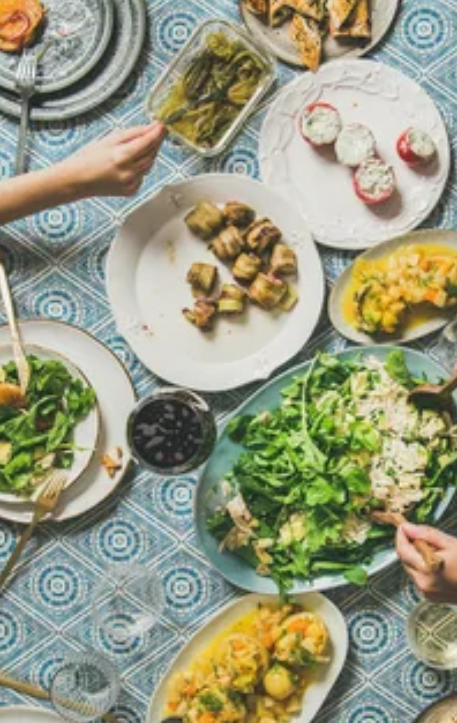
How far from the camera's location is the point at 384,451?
2100 millimetres

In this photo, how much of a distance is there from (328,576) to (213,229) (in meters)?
0.67

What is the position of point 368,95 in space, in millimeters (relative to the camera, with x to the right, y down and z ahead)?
(262, -495, 2215)

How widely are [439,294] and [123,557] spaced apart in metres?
0.77

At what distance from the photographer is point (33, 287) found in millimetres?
2279

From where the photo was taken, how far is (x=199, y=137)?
2215mm

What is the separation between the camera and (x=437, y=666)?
2117mm

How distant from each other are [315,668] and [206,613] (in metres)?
0.23

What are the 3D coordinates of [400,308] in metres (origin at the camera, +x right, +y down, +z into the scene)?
(0.31, -0.10, 2.14)

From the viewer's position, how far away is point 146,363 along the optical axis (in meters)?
2.21

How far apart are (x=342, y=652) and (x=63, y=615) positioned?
1.74 ft

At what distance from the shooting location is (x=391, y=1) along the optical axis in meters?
2.21

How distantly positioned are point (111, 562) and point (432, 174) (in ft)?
3.09

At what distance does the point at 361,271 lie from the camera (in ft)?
7.19

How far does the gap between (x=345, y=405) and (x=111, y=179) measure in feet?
1.93

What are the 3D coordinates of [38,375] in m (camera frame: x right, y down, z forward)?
(-0.35, 0.03, 2.20)

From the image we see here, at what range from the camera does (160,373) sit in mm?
2202

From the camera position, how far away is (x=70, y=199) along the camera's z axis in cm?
220
